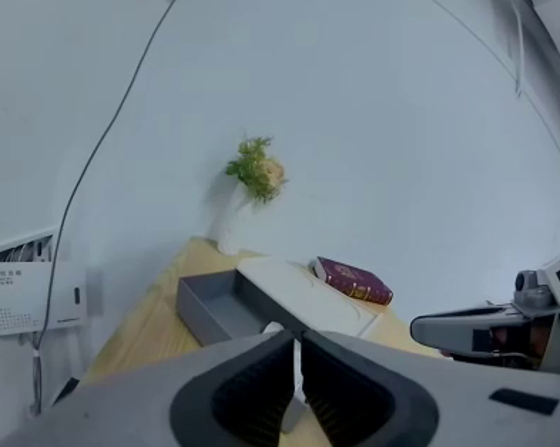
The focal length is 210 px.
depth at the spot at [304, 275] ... 43.3 centimetres.
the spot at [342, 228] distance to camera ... 71.9 centimetres.
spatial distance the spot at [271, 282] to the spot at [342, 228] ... 43.9 centimetres.
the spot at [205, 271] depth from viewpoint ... 46.7 centimetres.
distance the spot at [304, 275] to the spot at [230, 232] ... 24.9 centimetres.
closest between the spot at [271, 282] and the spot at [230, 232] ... The spot at [271, 282].
